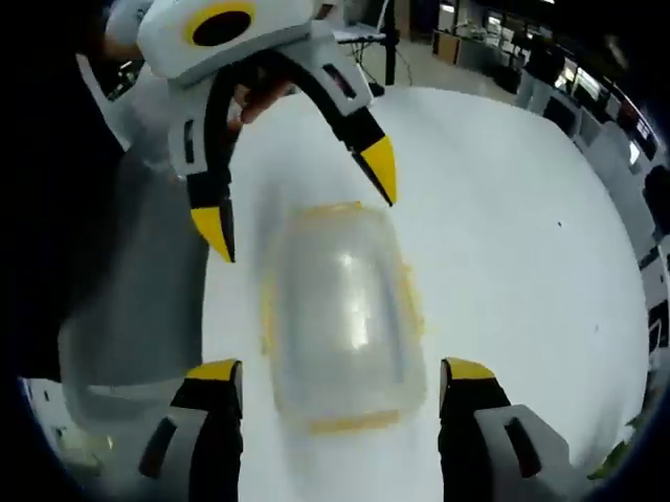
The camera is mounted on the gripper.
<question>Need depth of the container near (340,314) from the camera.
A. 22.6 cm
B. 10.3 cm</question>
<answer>A. 22.6 cm</answer>
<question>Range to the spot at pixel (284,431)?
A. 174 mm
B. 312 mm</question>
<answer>A. 174 mm</answer>
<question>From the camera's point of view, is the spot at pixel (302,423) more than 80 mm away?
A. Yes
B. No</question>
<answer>A. Yes</answer>
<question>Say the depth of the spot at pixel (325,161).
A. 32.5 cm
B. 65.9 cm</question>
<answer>A. 32.5 cm</answer>
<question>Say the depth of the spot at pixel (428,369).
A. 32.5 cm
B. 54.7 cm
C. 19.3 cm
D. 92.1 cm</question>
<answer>C. 19.3 cm</answer>
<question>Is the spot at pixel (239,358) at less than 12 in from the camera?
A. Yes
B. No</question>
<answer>A. Yes</answer>
